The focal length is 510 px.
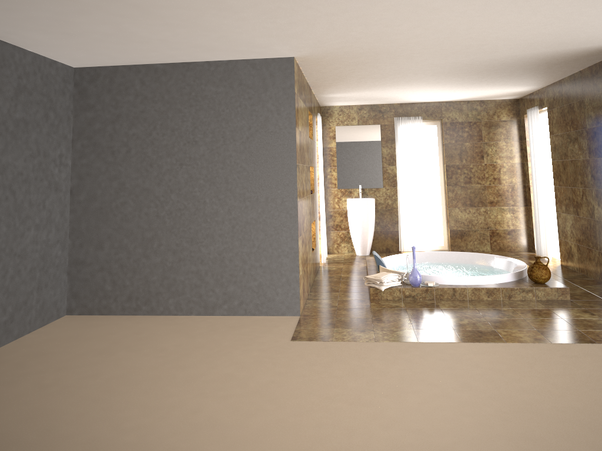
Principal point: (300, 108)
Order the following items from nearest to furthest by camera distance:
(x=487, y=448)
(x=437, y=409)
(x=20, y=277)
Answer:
(x=487, y=448), (x=437, y=409), (x=20, y=277)

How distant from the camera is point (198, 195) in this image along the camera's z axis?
5033 mm

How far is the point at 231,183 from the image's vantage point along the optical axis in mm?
5013

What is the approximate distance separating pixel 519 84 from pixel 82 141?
5.66m

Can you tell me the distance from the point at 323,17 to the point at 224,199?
2.17m

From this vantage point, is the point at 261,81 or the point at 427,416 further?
the point at 261,81

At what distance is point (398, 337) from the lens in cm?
410

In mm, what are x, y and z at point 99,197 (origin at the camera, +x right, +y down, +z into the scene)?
(-2042, 899, 5138)

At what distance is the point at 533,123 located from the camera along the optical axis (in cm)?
778

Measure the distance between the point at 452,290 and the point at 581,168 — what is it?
243 centimetres

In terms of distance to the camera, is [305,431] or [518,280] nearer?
[305,431]

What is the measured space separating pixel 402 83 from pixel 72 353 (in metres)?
4.81

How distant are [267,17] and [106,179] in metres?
2.60

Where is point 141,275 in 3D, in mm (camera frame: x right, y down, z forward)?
(-1562, 1636, 4991)

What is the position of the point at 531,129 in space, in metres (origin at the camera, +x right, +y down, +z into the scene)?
(3.56, 0.32, 7.87)

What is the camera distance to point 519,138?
8450mm

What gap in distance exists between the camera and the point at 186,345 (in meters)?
4.05

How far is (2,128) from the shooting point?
422 centimetres

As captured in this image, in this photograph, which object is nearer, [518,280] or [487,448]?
[487,448]

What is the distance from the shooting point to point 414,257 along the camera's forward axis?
5395 millimetres

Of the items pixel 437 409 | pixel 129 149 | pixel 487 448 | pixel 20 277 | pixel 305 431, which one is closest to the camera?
pixel 487 448

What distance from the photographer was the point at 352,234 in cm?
823

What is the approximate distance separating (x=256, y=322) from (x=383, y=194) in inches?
172
